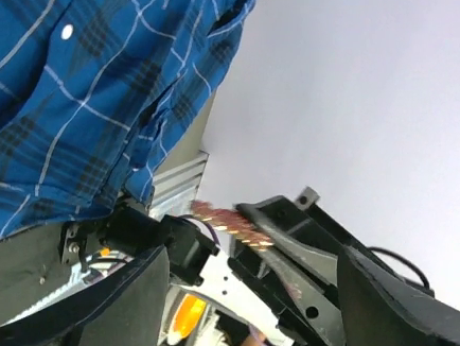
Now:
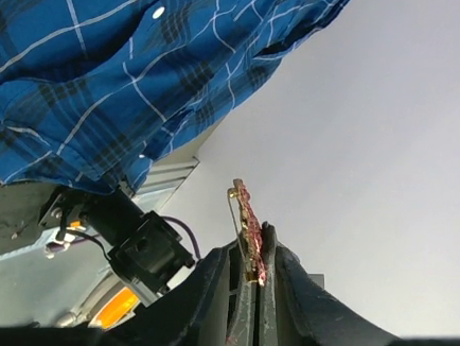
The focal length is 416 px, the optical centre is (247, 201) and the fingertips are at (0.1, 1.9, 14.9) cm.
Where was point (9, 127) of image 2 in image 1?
out of view
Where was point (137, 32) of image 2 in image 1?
[50, 58]
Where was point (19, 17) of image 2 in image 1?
out of view
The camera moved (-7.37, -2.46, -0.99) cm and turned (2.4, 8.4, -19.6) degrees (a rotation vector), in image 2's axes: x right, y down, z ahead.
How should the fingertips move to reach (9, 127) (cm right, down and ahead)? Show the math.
Same point in image 1: out of view, so can't triangulate
Depth ≈ 31.1 cm
Right of the camera ≈ -18.0 cm
Down from the camera ≈ -5.5 cm
From the fingertips = (right, down, depth) - fingertips = (-18.0, -5.5, 31.1) - (0.1, 1.9, 14.9) = (-18.1, -7.4, 16.2) cm
Between the fingers? no
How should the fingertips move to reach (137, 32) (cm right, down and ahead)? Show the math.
Same point in image 1: (50, 58)
Lens distortion: small
Corrected for the turn = (50, 58) rotated by (-2.4, -8.4, 19.6) degrees = (37, -4)
Disparity in x = 37 - 137 = -100 px
Pixels from centre = 37 - 247 = -210 px
Depth = (focal length × move right - pixels from centre × move ahead) / disparity = (416 × (-7.37) - (-210) × (-0.99)) / (-100) = (-3065.92 - 207.9) / (-100) = -3273.82 / (-100) = 32.7 cm
Right of the camera = (x - centre x) × depth / focal length = (137 - 247) × 32.7 / 416 = -8.6 cm
Down from the camera = (y - centre y) × depth / focal length = (32 - 201) × 32.7 / 416 = -13.3 cm
From the fingertips = (right, down, depth) - fingertips = (-8.6, -13.3, 32.7) - (0.1, 1.9, 14.9) = (-8.7, -15.2, 17.8) cm
Between the fingers? no
